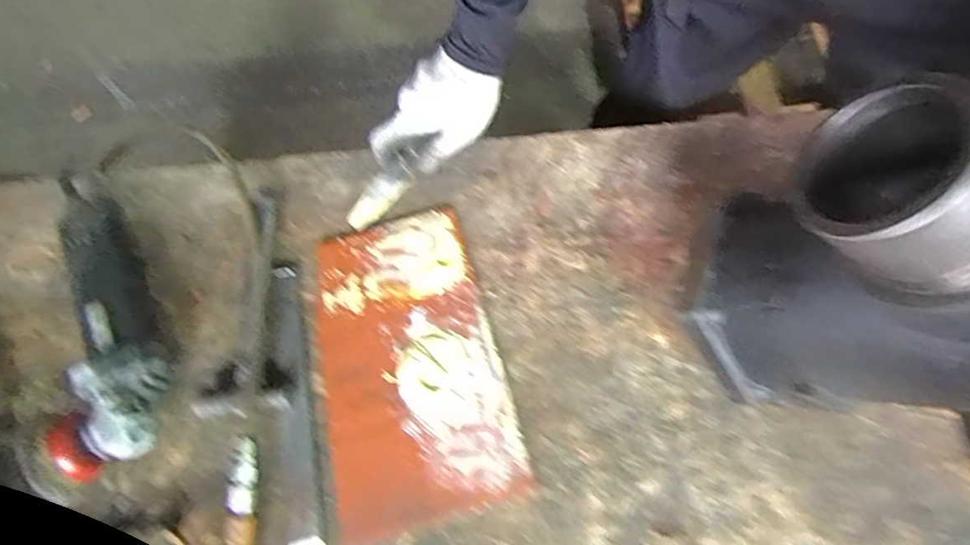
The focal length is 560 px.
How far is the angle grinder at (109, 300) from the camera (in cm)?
56.3
